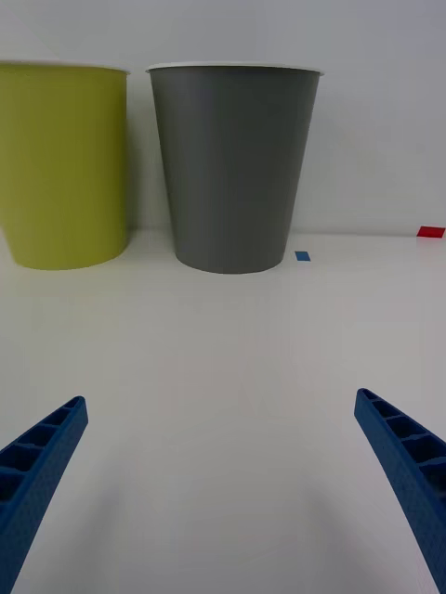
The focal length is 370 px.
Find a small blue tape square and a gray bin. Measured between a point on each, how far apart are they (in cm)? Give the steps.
Small blue tape square: at (302, 256), depth: about 52.8 cm
Gray bin: at (232, 158), depth: about 39.3 cm
Offset across the image: about 13.9 cm
Depth offset = 52.8 - 39.3 = 13.5 cm
Distance = sqrt(offset across the image^2 + depth offset^2) = sqrt(13.9^2 + 13.5^2) = 19.4 cm
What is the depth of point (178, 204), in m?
0.449
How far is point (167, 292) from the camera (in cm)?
41.7
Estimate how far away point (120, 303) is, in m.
0.395
